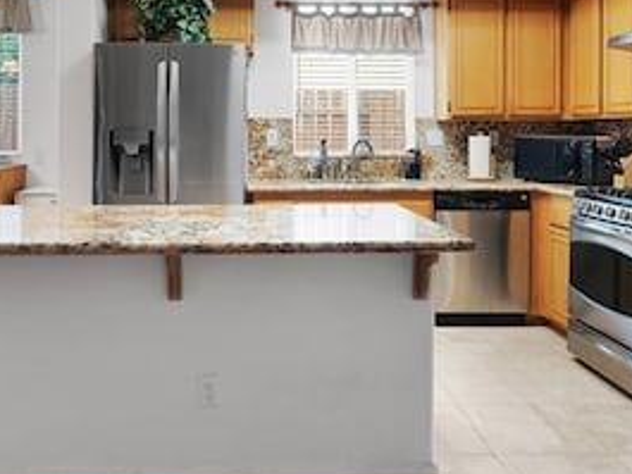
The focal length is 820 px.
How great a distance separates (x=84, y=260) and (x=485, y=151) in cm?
334

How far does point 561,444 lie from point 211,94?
259cm

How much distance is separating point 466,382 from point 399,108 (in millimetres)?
2299

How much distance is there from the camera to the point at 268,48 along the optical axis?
5486 millimetres

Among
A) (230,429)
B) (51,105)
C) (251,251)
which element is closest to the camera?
(251,251)

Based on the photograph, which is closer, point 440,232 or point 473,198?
point 440,232

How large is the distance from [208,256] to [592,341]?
224 cm

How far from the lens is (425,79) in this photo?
5642 millimetres

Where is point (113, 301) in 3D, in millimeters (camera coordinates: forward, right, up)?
(2715, -676, -209)

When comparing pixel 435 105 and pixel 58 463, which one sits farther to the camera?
pixel 435 105

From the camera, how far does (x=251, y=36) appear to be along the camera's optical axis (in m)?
5.11

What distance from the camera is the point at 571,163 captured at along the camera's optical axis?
5.10m

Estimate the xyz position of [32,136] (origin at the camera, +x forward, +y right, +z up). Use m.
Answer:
(5.50, -1.97, 0.69)

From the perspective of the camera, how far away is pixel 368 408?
111 inches

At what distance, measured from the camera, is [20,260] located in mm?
2658

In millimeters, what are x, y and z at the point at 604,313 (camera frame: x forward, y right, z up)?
(3980, 1331, -338)

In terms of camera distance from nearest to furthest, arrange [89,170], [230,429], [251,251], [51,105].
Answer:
[251,251] < [230,429] < [89,170] < [51,105]

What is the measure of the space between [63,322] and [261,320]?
65cm

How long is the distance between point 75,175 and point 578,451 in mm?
2967

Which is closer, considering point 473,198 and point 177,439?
point 177,439

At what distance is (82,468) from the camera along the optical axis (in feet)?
9.06

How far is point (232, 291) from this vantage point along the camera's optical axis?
275 cm

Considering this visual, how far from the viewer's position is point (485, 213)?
5020 mm
